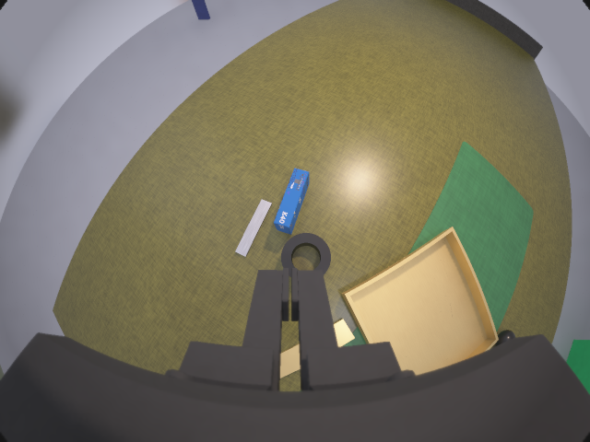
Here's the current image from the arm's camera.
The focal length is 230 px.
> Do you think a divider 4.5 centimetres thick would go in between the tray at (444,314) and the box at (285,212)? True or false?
true
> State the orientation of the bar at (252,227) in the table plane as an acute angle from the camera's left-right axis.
~66°
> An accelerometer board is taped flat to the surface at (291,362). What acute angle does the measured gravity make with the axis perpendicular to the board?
~0°
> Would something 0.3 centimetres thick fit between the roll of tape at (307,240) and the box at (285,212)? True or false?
true
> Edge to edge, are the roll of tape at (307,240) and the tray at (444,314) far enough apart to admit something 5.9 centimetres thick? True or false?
false
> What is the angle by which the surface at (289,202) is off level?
~0°
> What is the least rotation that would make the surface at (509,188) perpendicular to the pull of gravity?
~1°
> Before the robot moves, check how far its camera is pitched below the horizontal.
~73°
